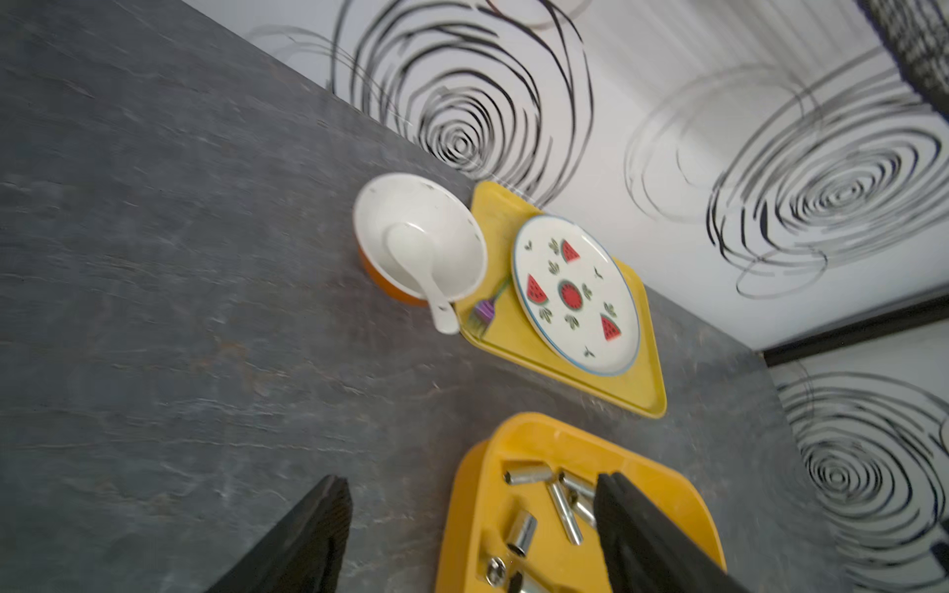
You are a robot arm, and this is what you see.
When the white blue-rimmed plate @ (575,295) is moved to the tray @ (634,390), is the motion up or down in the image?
Down
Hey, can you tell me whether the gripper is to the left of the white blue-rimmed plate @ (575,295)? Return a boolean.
True
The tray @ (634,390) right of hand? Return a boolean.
True
